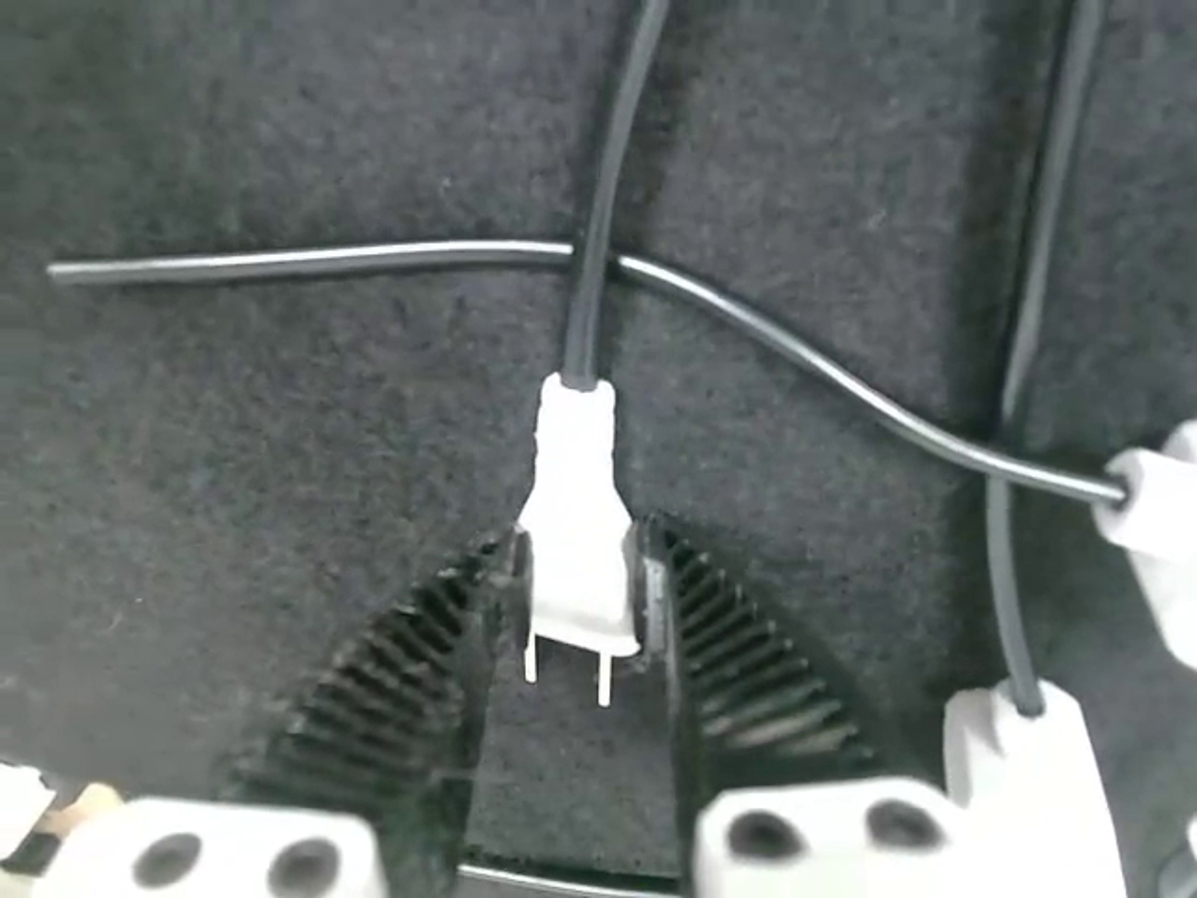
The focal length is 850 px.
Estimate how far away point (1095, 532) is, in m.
0.114
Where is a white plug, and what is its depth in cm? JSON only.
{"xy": [575, 519], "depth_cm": 12.4}
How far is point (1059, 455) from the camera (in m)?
0.108
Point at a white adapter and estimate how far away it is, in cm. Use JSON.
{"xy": [1153, 524], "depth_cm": 10.7}
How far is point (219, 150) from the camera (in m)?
0.105
